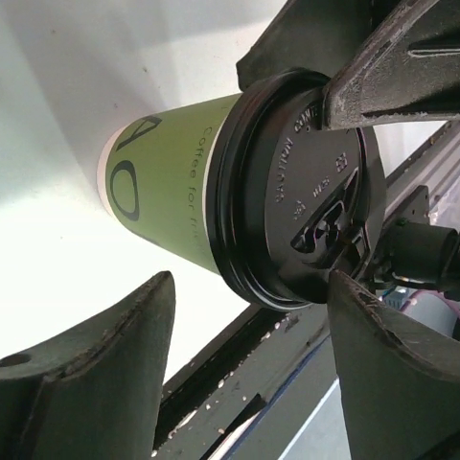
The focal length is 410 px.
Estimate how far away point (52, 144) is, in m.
0.187
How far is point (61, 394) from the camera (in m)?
0.061
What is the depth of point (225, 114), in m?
0.142
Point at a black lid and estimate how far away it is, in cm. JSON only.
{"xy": [295, 203], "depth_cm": 13.4}
